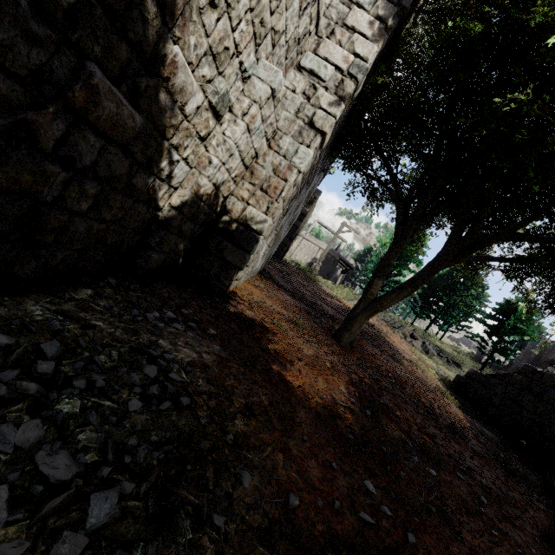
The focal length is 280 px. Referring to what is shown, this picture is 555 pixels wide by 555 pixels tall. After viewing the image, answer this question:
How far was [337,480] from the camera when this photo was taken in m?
2.76

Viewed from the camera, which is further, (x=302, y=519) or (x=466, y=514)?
(x=466, y=514)

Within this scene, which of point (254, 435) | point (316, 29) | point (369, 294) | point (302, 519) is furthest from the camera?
point (369, 294)

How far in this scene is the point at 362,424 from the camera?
408 cm

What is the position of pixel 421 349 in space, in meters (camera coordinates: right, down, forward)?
(8.20, 4.11, 15.76)

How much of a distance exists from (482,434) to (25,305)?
32.9 ft

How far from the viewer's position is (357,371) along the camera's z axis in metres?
5.99

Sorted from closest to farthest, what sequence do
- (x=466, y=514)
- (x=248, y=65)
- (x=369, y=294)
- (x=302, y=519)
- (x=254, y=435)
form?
(x=302, y=519)
(x=254, y=435)
(x=466, y=514)
(x=248, y=65)
(x=369, y=294)

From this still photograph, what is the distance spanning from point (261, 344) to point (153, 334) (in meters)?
1.90

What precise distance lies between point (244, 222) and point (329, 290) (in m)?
12.6

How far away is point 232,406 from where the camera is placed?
2.88 m

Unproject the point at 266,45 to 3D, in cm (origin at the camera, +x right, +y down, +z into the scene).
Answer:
(-17, -365, 437)

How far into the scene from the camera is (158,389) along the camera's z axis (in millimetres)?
2479

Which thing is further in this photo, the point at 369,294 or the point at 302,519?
the point at 369,294

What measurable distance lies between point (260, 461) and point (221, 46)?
15.3 feet

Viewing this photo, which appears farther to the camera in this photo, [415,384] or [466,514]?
[415,384]

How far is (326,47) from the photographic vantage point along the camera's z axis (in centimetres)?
569

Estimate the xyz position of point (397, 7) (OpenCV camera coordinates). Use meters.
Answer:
(2.48, -5.58, 5.73)

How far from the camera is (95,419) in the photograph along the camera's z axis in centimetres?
194

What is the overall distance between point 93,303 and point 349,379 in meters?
4.39

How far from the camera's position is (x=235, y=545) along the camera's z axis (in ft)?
5.71

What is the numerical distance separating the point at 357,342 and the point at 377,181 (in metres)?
4.98

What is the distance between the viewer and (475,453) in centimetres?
583
